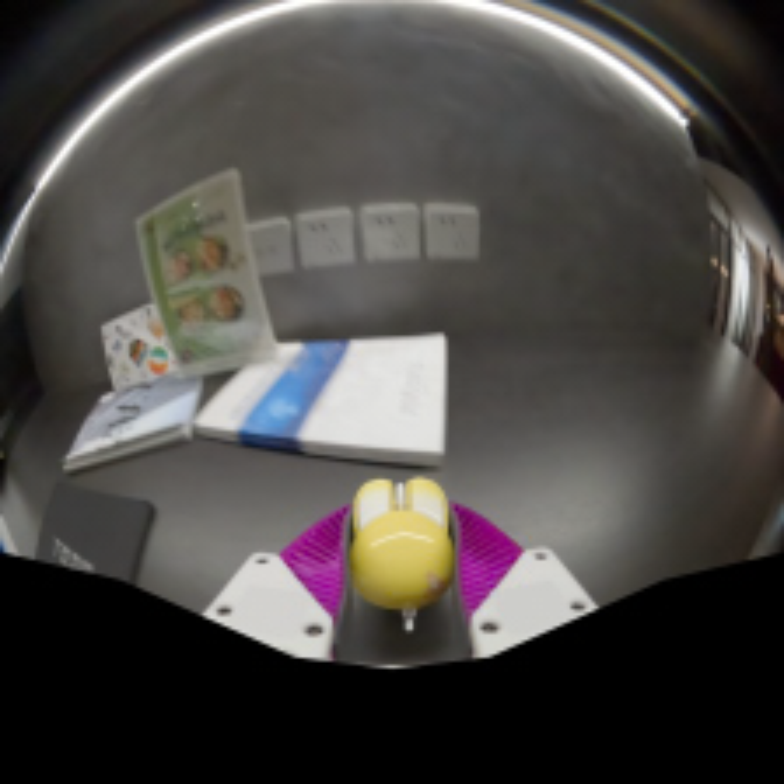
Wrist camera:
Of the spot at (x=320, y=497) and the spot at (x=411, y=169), the spot at (x=411, y=169) is higher.
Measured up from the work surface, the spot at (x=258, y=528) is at 0 cm.
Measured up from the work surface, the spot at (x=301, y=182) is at 29 cm.
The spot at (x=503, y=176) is 30 cm above the work surface.
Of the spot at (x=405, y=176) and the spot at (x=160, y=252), the spot at (x=405, y=176) is higher.
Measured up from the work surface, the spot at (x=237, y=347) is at 5 cm.
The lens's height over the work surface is 22 cm.
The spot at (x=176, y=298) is 15 cm above the work surface.
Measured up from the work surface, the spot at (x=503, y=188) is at 28 cm.
